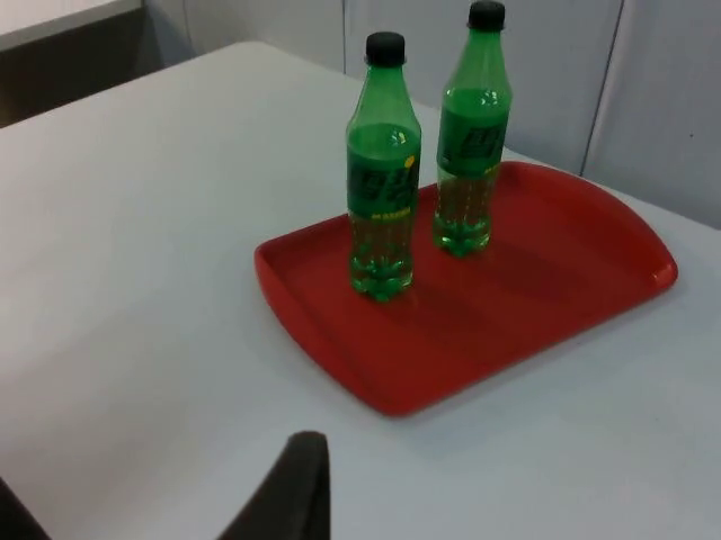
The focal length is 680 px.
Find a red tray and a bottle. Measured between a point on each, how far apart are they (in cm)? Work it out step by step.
Red tray: pixel (571, 259), depth ~ 69.8 cm
Bottle: pixel (384, 128), depth ~ 54.5 cm
Gap in the image plane ~ 21.8 cm
Depth gap = 69.8 - 54.5 = 15.3 cm
Straight-line distance = sqrt(gap in the image plane**2 + depth gap**2) = sqrt(21.8**2 + 15.3**2) = 26.6 cm
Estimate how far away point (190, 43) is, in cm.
129.1
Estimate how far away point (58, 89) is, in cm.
137.4
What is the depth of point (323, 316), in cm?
63.2
